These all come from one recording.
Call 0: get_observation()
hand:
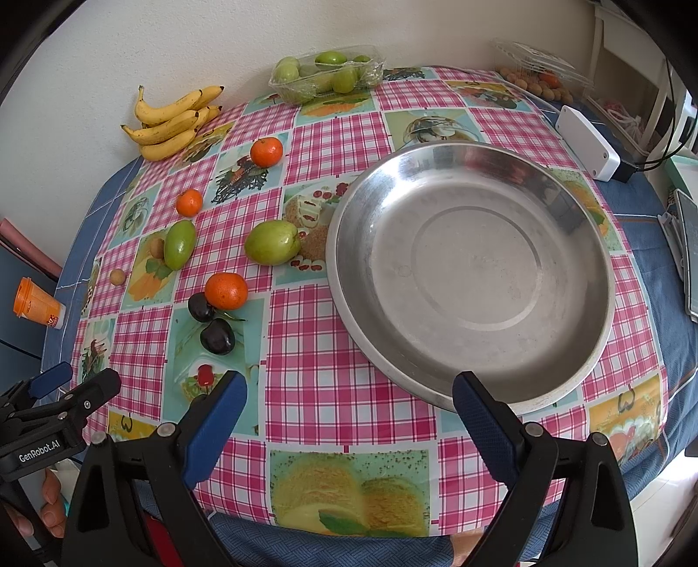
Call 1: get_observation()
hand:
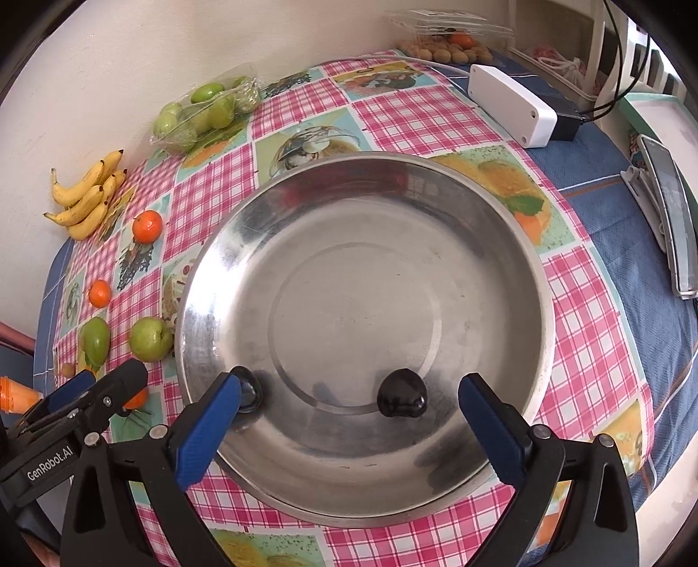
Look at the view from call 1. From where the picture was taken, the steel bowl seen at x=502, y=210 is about 0.14 m away.
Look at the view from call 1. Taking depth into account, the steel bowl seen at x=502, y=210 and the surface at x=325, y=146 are 0.18 m apart.
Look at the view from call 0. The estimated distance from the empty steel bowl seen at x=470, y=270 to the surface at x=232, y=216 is 0.25 m.
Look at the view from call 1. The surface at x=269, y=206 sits 0.19 m from the camera.
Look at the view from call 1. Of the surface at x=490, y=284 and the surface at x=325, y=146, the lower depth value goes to the surface at x=490, y=284.
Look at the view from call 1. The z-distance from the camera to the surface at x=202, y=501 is 0.14 m.
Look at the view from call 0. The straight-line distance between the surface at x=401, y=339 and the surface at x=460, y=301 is 0.05 m.
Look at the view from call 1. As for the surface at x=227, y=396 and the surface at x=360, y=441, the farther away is the surface at x=360, y=441.
